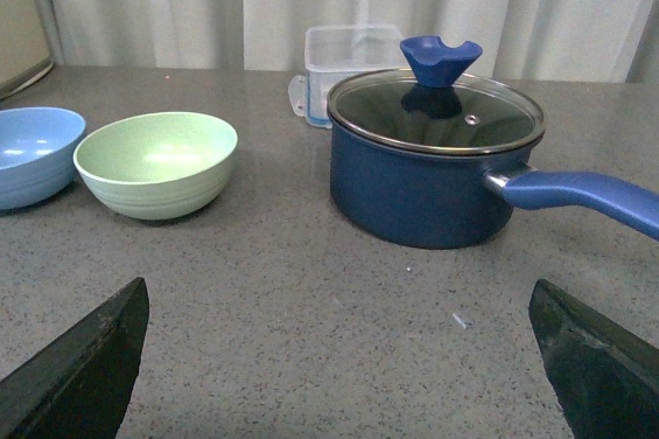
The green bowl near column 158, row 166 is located 377 millimeters from the end effector's fingertips.
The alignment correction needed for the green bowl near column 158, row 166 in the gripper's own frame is 139 millimeters left and 138 millimeters down.
